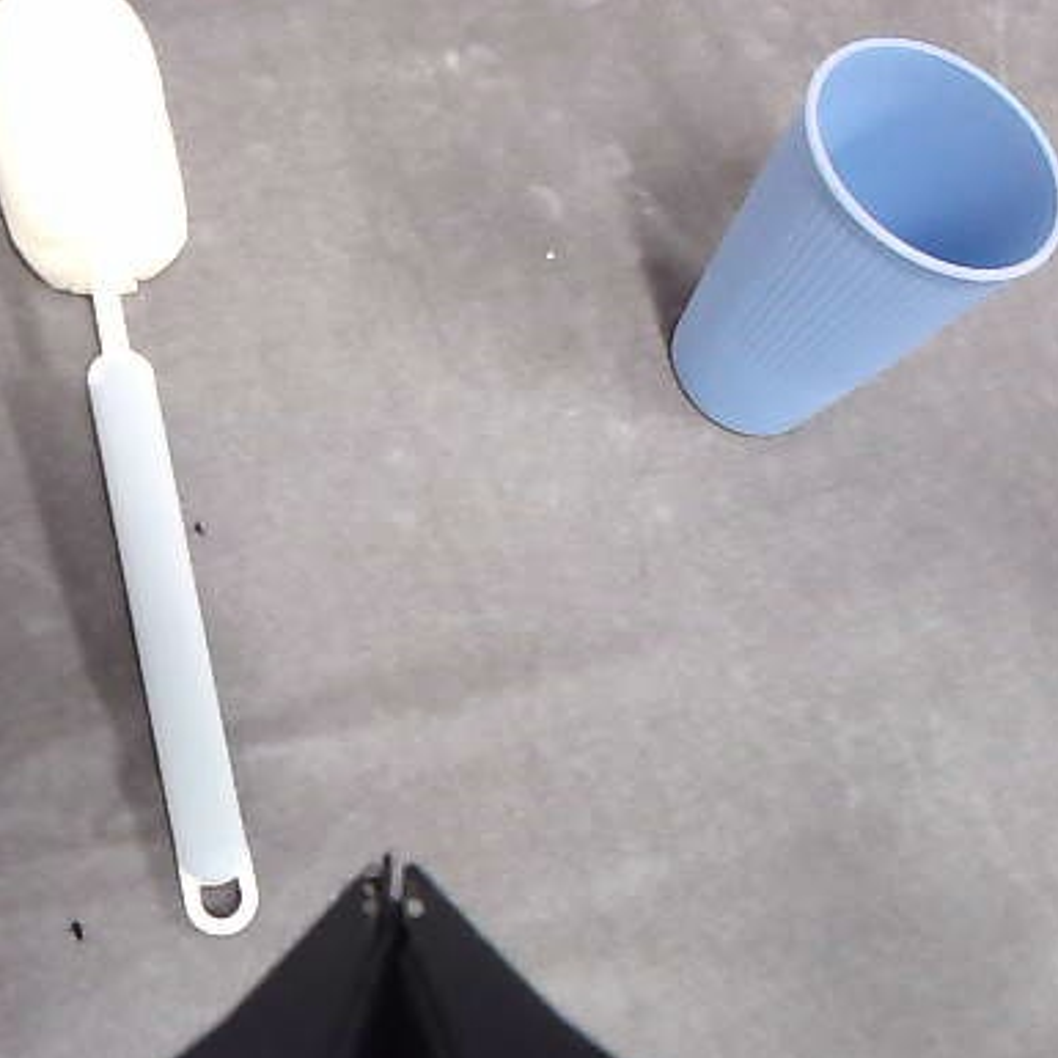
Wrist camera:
<question>An arrow drawn on the photo from the cup to the handle points which way horizontally, left or right?</question>
<answer>left</answer>
<question>Shifting my gaze from the handle to the cup in this shot, do my eyes move right or left?</question>
<answer>right</answer>
